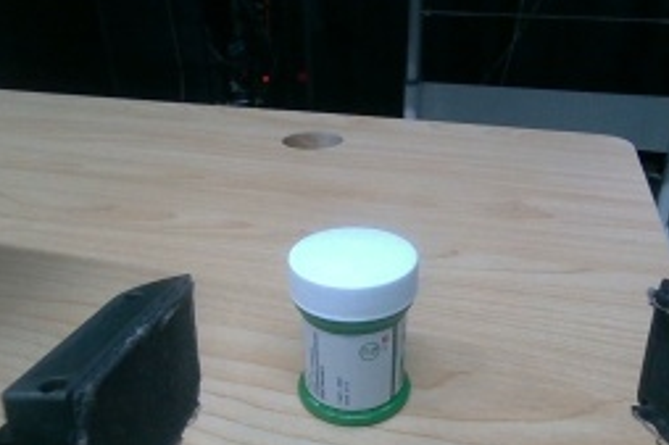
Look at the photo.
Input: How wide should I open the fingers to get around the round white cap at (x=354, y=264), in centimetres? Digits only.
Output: 4
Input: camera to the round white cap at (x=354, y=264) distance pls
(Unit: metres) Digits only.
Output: 0.17
